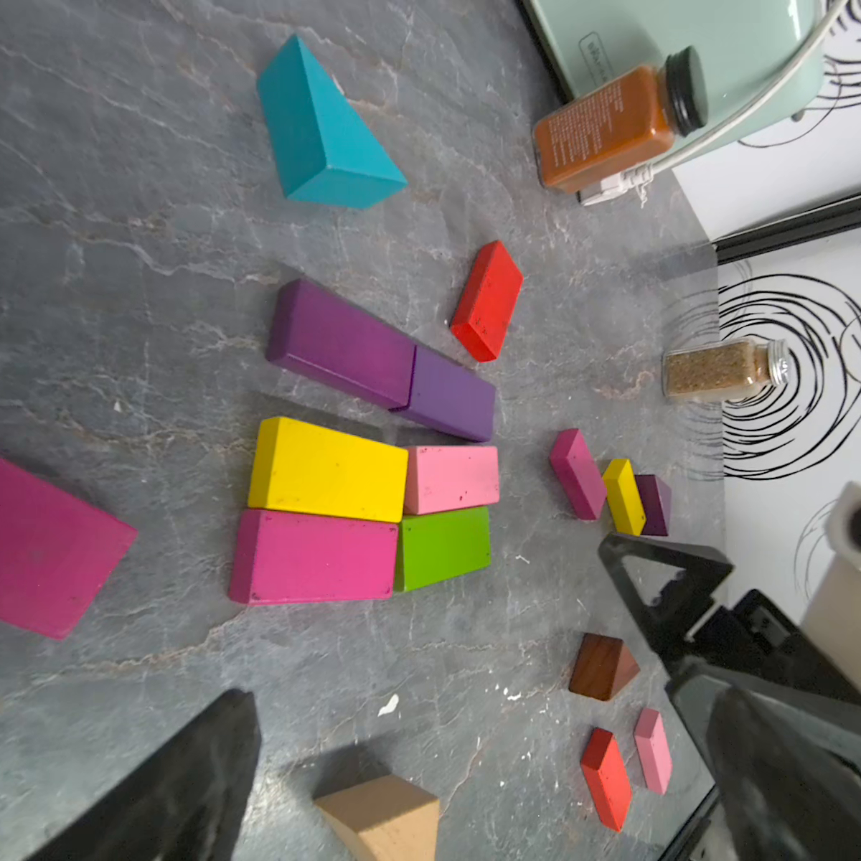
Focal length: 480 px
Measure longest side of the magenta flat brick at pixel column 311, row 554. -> 0.062 m
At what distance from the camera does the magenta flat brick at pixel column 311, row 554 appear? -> 0.171 m
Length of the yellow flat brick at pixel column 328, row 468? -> 0.061 m
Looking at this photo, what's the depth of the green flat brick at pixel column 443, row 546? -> 0.224 m
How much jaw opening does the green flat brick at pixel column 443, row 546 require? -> 0.029 m
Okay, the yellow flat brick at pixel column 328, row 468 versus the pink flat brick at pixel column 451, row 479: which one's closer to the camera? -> the yellow flat brick
